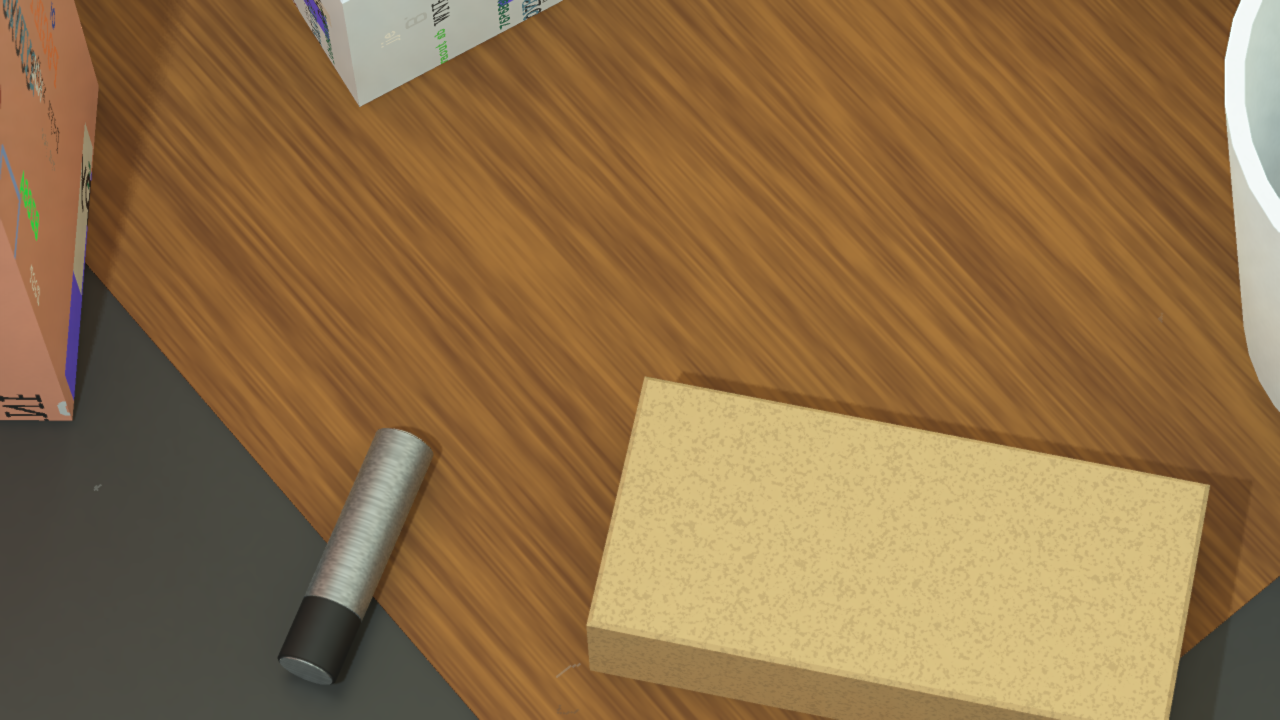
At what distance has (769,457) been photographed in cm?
71.0

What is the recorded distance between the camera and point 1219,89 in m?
0.762

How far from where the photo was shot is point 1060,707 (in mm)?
692

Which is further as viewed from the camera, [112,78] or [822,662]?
[112,78]

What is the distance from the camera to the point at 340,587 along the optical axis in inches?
28.21

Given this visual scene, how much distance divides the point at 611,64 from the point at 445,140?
1.29 inches

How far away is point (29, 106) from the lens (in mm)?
691

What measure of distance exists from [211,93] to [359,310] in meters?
0.050

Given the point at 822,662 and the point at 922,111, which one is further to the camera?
the point at 922,111

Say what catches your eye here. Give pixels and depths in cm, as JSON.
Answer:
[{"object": "box", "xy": [888, 568], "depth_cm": 70.2}]

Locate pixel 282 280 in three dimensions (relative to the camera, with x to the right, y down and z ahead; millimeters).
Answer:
(-62, -14, 750)

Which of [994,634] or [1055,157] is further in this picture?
[1055,157]

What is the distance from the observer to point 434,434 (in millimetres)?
738

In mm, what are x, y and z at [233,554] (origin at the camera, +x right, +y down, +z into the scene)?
(-69, 33, 731)

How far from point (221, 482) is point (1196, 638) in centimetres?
16.7

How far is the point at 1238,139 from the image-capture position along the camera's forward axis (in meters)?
0.662

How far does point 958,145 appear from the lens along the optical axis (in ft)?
2.489
